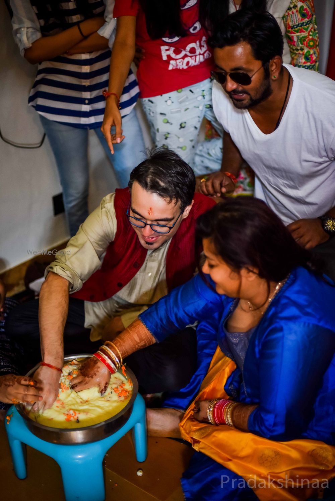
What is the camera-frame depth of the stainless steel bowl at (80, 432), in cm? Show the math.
Edges: (15, 405), (132, 405)
Physical span parallel to the image plane ≈ 37.3 cm
Span in the image = 132 - 15 = 117 px
Focal length ≈ 480 px
Depth = focal length × physical span / span in the image = 480 × 37.3 / 117 = 153.0 cm
